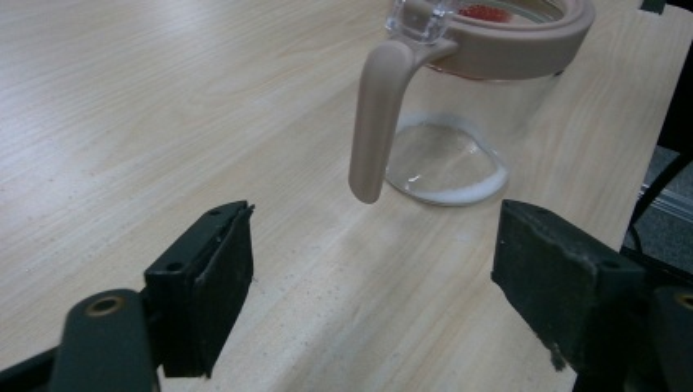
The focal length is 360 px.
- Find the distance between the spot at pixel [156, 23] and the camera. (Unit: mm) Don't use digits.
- Three hundred eighteen millimetres.
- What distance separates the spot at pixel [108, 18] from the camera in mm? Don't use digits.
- Three hundred twenty millimetres.
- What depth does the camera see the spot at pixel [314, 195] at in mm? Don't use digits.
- One hundred ninety-four millimetres.
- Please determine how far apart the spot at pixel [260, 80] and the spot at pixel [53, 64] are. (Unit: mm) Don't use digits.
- One hundred fifty-nine millimetres.
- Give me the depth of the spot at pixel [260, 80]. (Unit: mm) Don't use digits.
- Two hundred sixty-four millimetres.
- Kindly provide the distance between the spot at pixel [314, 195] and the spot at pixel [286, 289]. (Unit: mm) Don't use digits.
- Fifty-six millimetres.
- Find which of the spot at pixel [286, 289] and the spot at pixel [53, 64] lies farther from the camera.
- The spot at pixel [53, 64].
